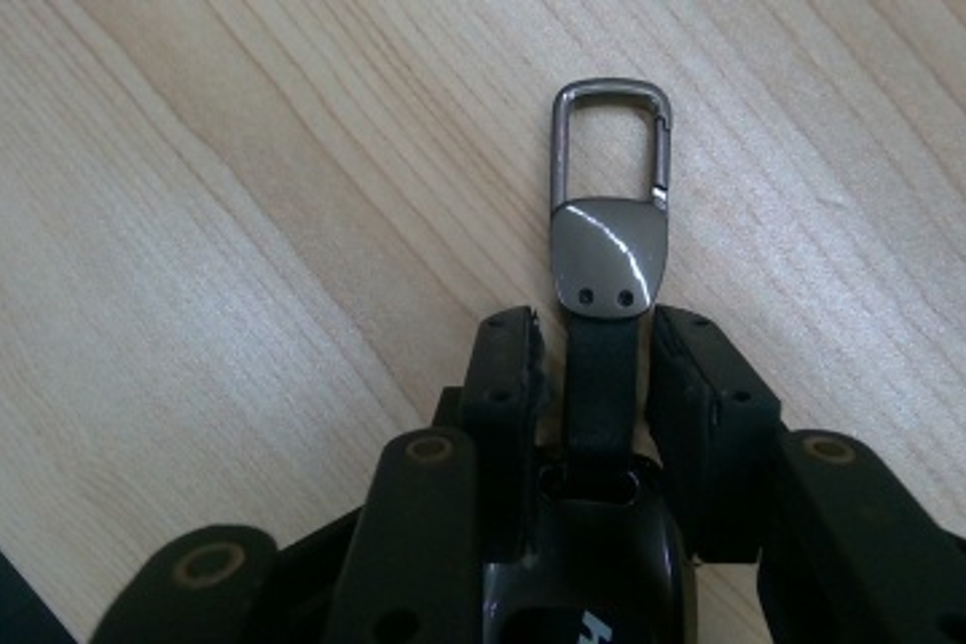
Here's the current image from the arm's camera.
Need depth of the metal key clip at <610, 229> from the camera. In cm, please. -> The metal key clip at <610, 229> is at a depth of 9 centimetres.
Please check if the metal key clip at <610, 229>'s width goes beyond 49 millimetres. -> no
